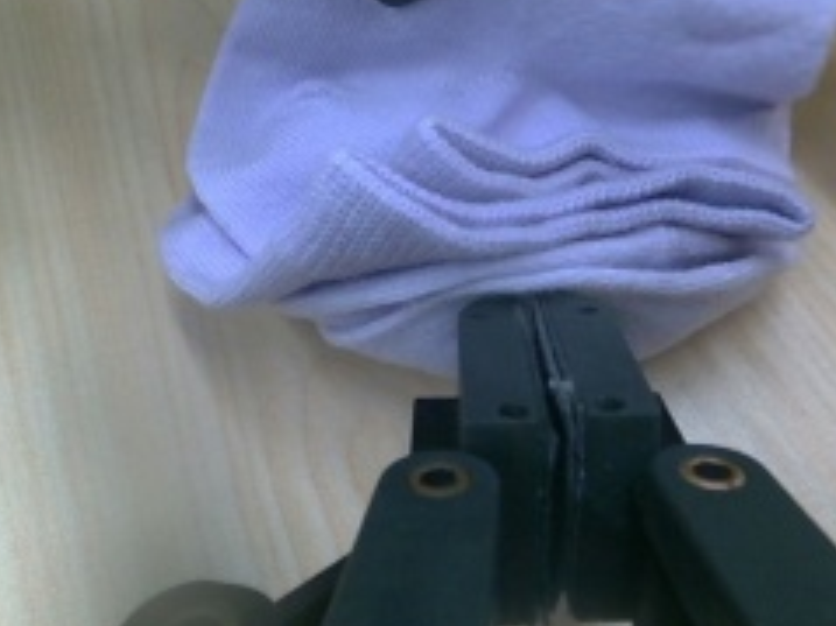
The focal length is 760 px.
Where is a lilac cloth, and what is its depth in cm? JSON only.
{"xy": [428, 176], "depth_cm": 8.8}
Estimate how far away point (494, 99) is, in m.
0.105
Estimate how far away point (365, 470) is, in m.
0.118
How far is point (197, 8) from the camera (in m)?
0.170
